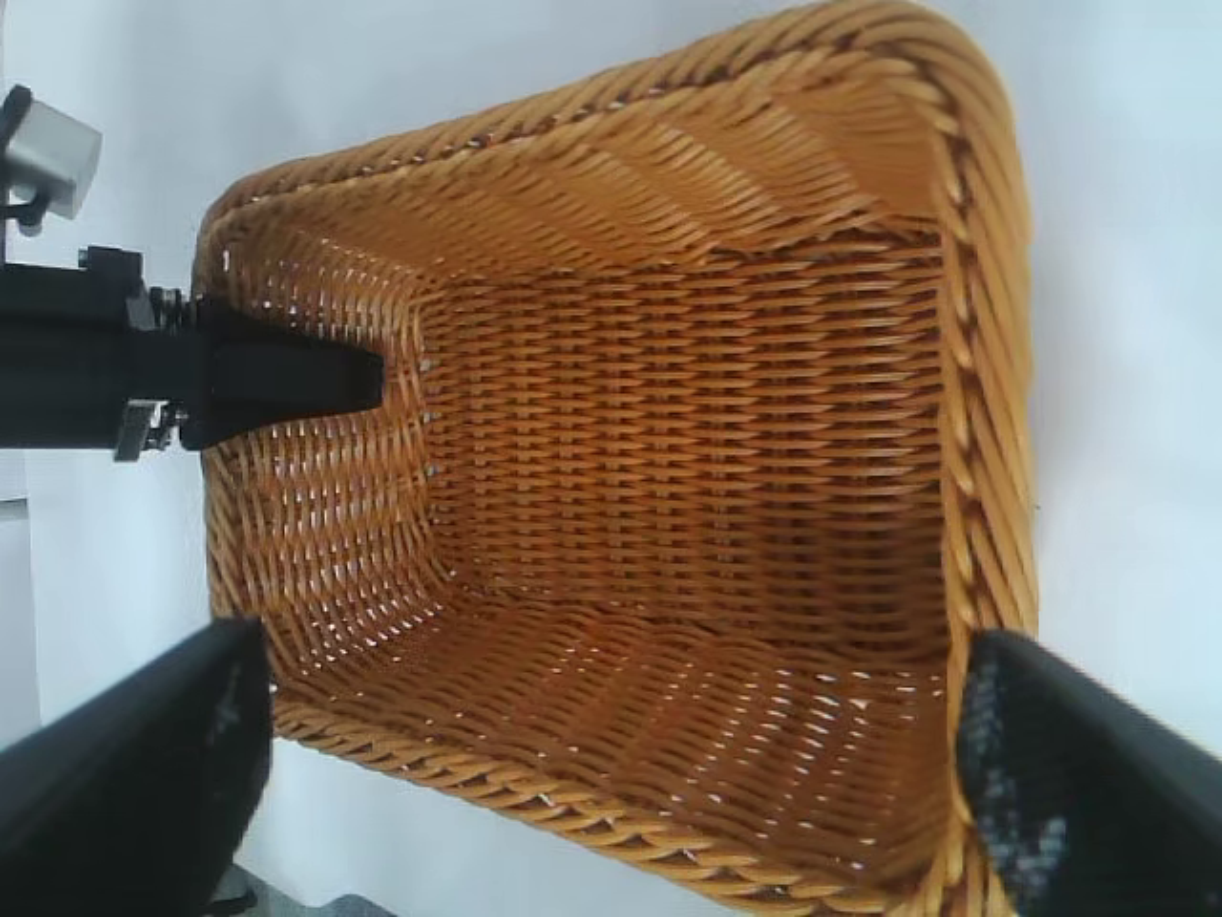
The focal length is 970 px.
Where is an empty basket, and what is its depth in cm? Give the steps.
Position in the image: (575, 117)
Endpoints: (607, 71), (625, 861)
Apparent size = √((625 - 607)² + (861 - 71)²) = 790 px
Actual size ≈ 18.7 cm
Distance from the camera = focal length · actual size / apparent size = 970 · 18.7 / 790 = 23.0 cm
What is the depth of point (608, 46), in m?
0.33
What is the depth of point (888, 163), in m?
0.23
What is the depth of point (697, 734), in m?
0.27
